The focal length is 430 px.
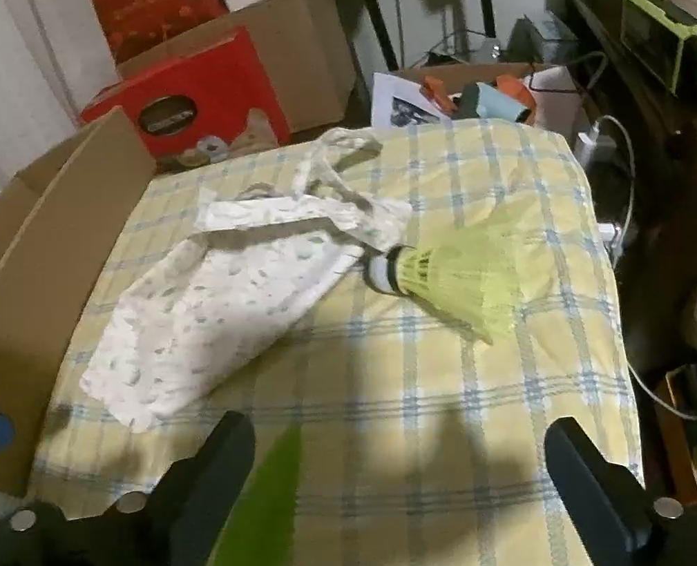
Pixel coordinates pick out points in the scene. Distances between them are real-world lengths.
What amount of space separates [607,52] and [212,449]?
62.7 centimetres

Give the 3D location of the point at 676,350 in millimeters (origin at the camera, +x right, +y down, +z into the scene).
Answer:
(499, 100, 503)

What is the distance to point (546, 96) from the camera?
585 millimetres

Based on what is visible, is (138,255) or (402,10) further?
(402,10)

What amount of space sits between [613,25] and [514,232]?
0.523 m

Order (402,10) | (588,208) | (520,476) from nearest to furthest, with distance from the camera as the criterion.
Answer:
1. (520,476)
2. (588,208)
3. (402,10)

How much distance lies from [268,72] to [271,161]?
0.383 meters

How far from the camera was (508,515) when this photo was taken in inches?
5.80

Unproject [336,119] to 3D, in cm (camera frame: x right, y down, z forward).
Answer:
(-2.8, -29.8, 73.5)

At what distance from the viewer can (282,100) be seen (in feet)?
2.280

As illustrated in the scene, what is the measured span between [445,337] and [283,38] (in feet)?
1.964

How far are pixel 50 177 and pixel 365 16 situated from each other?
0.798m

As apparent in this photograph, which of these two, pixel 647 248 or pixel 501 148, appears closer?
pixel 501 148

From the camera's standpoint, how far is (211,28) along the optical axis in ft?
1.923

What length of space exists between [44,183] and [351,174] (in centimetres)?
43.1

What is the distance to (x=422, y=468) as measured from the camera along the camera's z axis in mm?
173

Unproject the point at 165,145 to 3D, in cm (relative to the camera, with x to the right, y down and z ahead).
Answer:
(-32.4, -23.8, 66.8)

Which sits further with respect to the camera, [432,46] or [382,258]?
[432,46]

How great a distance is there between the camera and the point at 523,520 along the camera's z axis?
0.143 metres

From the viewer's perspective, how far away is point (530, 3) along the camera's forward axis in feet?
2.629

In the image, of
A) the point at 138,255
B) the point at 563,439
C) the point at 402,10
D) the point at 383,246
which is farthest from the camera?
the point at 402,10

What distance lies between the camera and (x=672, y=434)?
53.7 centimetres

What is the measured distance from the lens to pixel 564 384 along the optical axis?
17.3cm
